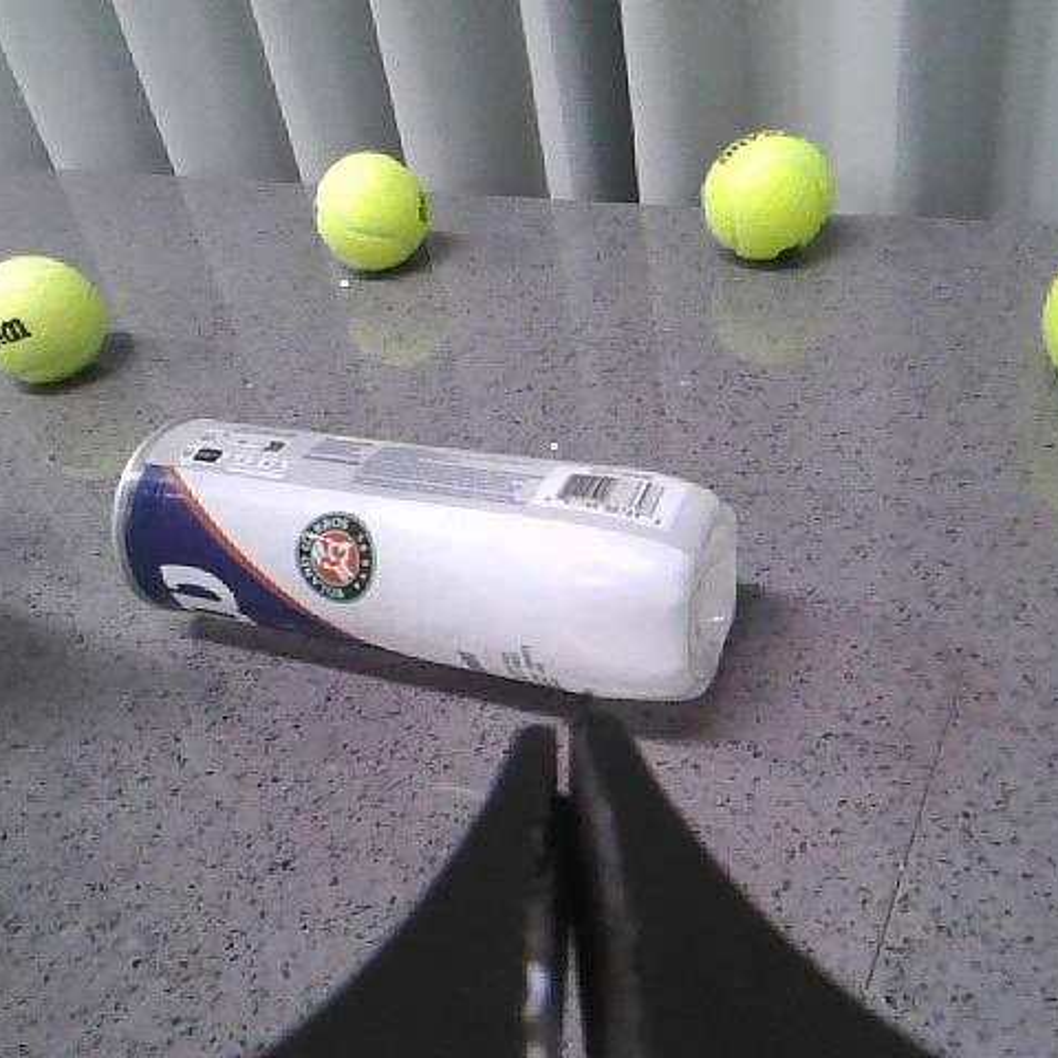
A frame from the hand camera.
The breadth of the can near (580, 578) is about 68 mm.
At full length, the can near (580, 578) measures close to 211 mm.
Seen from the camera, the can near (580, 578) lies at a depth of 312 mm.
